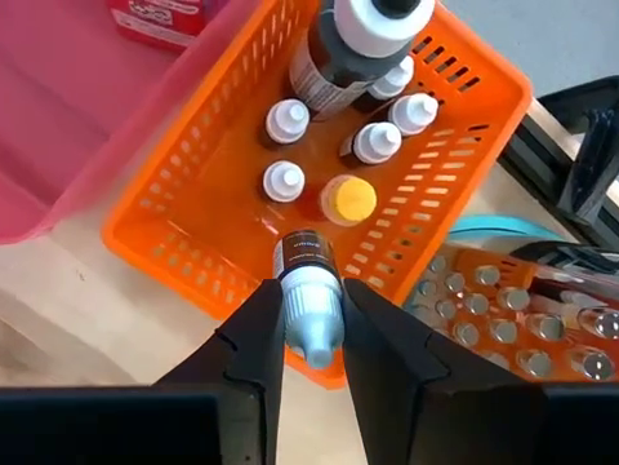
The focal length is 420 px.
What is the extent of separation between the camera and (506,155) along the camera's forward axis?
0.770 feet

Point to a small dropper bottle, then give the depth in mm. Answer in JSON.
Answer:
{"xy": [308, 291], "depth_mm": 100}

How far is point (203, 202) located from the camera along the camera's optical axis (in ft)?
0.68

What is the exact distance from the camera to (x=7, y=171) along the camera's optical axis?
0.19 metres

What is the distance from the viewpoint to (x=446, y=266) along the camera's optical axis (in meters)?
0.21

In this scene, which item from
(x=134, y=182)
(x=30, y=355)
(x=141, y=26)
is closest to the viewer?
(x=134, y=182)

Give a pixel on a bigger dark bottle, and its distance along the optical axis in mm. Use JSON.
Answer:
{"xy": [353, 58], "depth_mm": 140}

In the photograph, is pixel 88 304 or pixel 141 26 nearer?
pixel 141 26

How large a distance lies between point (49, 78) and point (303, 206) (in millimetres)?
137

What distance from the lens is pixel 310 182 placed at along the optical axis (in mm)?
216

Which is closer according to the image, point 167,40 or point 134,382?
point 167,40

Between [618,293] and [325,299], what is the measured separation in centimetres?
10.6

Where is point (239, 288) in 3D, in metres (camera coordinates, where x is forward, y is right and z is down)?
(0.194, -0.033, 0.026)

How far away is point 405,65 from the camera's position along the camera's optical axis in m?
0.18

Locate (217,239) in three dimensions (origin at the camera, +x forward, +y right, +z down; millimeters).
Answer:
(210, -47, 4)

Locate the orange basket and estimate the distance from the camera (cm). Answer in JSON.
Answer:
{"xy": [206, 277], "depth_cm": 17.8}

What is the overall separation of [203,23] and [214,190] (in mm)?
77

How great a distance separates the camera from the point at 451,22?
173 mm

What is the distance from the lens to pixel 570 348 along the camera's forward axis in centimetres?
14.6

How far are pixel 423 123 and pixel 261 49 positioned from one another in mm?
76
